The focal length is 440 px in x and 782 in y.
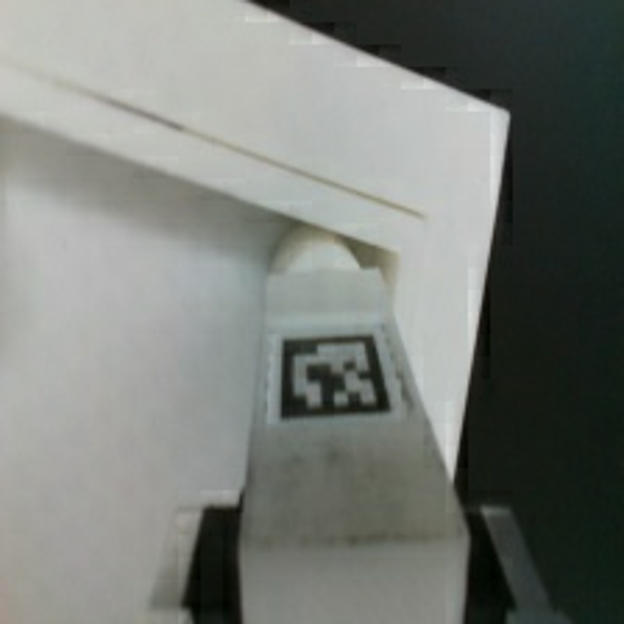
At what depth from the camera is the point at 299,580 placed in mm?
62

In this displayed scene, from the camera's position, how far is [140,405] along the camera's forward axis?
15.2 cm

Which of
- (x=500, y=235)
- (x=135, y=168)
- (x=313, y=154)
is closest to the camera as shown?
(x=313, y=154)

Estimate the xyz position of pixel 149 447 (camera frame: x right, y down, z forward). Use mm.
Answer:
(-58, 28, 154)

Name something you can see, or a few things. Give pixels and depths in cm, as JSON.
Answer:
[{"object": "leg", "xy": [335, 391], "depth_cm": 8.0}, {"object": "panel", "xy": [140, 252], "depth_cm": 14.4}]

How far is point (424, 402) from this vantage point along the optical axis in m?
0.14

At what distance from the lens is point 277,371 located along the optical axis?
0.08 m

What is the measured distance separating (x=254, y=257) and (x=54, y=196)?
0.207ft

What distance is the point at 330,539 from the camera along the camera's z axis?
61 millimetres

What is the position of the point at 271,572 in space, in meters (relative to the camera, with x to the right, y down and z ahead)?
(-0.006, 0.021, 0.061)

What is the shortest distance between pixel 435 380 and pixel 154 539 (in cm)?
10.4

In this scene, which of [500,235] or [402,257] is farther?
[500,235]

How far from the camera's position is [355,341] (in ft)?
0.29

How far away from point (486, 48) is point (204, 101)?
96mm

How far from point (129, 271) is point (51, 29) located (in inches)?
1.91

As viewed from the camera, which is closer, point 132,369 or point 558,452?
point 132,369

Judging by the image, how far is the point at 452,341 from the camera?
0.13 m

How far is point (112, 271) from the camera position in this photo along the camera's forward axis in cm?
14.4
